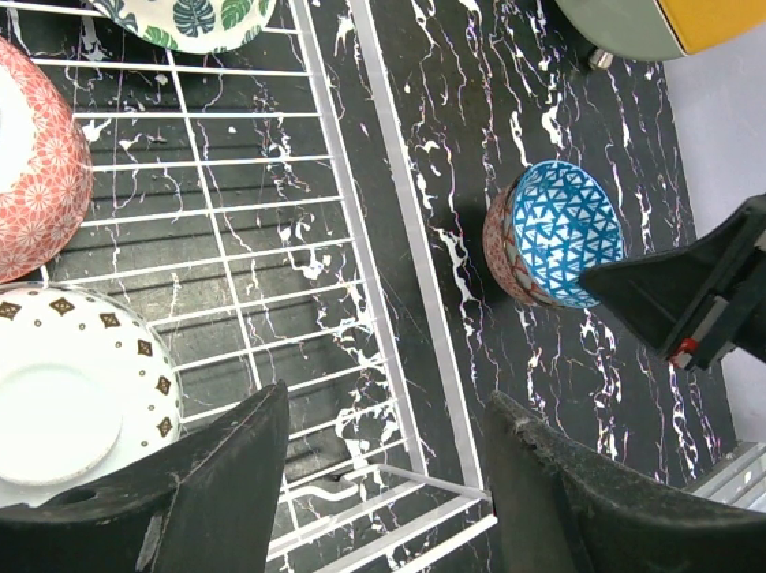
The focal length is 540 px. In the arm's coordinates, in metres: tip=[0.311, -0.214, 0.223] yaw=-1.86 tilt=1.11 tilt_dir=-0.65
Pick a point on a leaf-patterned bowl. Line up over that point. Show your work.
Leaf-patterned bowl: pixel (186, 26)
Going straight down, the gripper lands at: (190, 396)
Error right in the picture ≈ -0.027 m
Error up in the picture ≈ 0.190 m
Picture right, in the arm's axes = (cos(yaw), sin(yaw)) = (cos(-1.86), sin(-1.86)) = (-0.285, -0.958)
Picture up, in the arm's axes = (-sin(yaw), cos(yaw)) = (0.958, -0.285)
Move = error right × picture right + error up × picture up = -0.027 × (-0.285, -0.958) + 0.190 × (0.958, -0.285) = (0.190, -0.028) m
New position = tip + move = (0.311, -0.214) + (0.190, -0.028) = (0.501, -0.242) m
Length of the move = √(0.190² + (-0.028)²) = 0.192 m
Lined up before moving (within 0.02 m)? 0.192 ≥ 0.02, so no
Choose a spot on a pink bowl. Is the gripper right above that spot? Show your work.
Pink bowl: pixel (27, 180)
Going straight down, the gripper lands at: (190, 396)
Error right in the picture ≈ -0.087 m
Error up in the picture ≈ 0.084 m
Picture right, in the arm's axes = (cos(yaw), sin(yaw)) = (cos(-1.86), sin(-1.86)) = (-0.285, -0.958)
Picture up, in the arm's axes = (-sin(yaw), cos(yaw)) = (0.958, -0.285)
Move = error right × picture right + error up × picture up = -0.087 × (-0.285, -0.958) + 0.084 × (0.958, -0.285) = (0.105, 0.059) m
New position = tip + move = (0.311, -0.214) + (0.105, 0.059) = (0.416, -0.155) m
Length of the move = √(0.105² + 0.059²) = 0.120 m
Lined up (within 0.02 m)? 0.120 ≥ 0.02, so no
